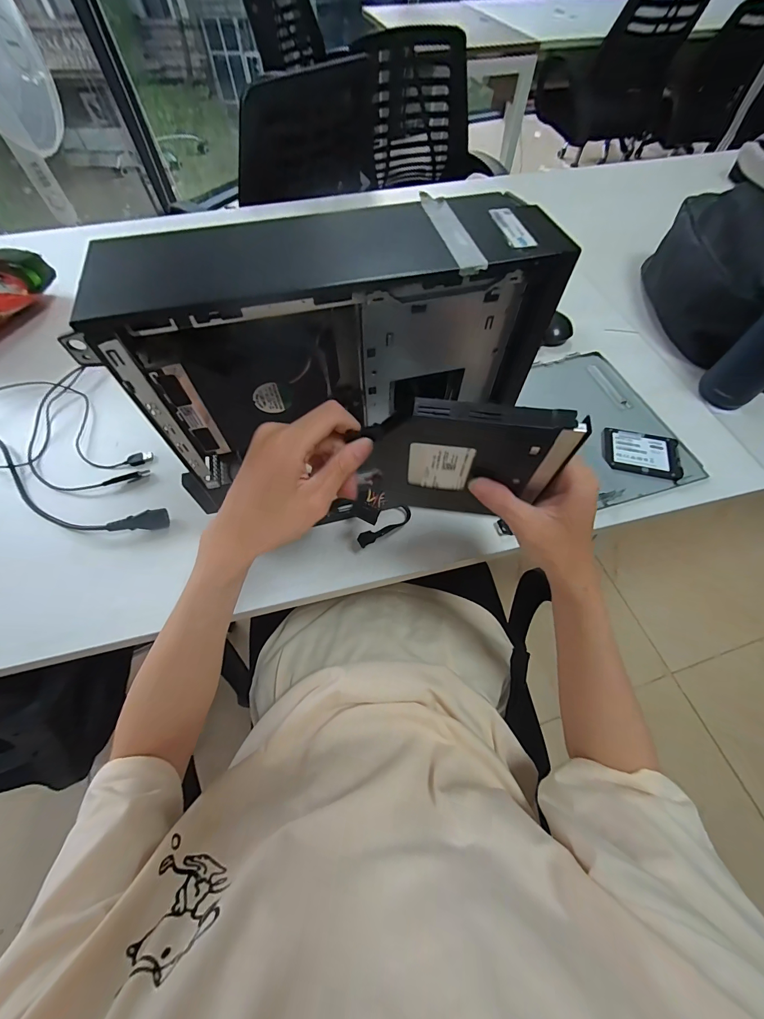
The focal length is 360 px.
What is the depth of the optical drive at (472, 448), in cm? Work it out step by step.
Edge pixels: (360, 433), (581, 446)
Actual size ≈ 16.9 cm
Size in pixels = √((581 - 360)² + (446 - 433)²) = 221 px
Distance from the camera = focal length · actual size / size in pixels = 360 · 16.9 / 221 = 27.5 cm
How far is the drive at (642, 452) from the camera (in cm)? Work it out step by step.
Edge pixels: (602, 447), (680, 461)
Actual size ≈ 11.0 cm
Size in pixels = √((680 - 602)² + (461 - 447)²) = 79 px
Distance from the camera = focal length · actual size / size in pixels = 360 · 11.0 / 79 = 50.1 cm
